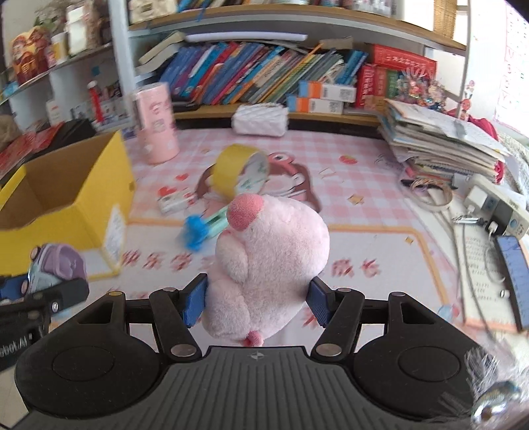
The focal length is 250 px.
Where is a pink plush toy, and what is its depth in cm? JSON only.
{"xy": [272, 248], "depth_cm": 11.5}
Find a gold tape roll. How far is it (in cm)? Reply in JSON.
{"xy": [241, 169], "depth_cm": 32.3}
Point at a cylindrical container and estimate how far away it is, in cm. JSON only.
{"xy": [151, 100], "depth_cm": 39.8}
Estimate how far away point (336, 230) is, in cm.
32.6
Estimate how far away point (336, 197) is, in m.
0.38
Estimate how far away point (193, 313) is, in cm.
10.3
